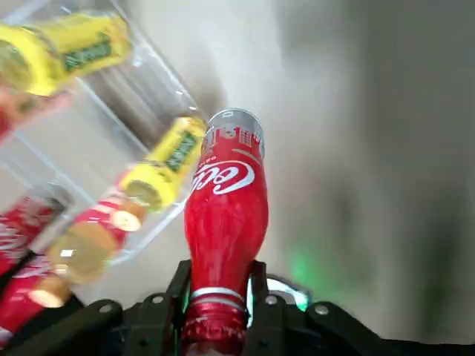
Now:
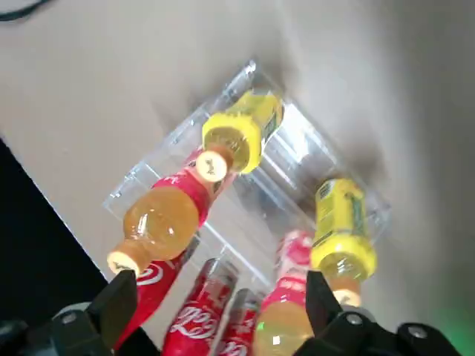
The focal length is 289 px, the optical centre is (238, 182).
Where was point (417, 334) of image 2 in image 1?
on the gripper
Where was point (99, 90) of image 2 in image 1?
out of view
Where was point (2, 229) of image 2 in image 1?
out of view
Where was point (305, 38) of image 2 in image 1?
out of view
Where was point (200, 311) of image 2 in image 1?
[5, 226]
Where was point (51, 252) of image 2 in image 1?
out of view
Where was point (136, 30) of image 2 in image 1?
out of view
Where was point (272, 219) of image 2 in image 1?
[134, 152]
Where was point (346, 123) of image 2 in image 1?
[191, 60]
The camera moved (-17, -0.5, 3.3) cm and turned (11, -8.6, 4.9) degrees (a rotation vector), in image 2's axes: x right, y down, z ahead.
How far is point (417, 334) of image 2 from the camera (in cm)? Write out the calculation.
Match in image 1: it moves with the camera, so can't triangulate
Estimated depth ≈ 8.7 cm
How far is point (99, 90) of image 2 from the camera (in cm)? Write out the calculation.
Match in image 1: out of view, so can't triangulate
Estimated depth ≈ 50.8 cm
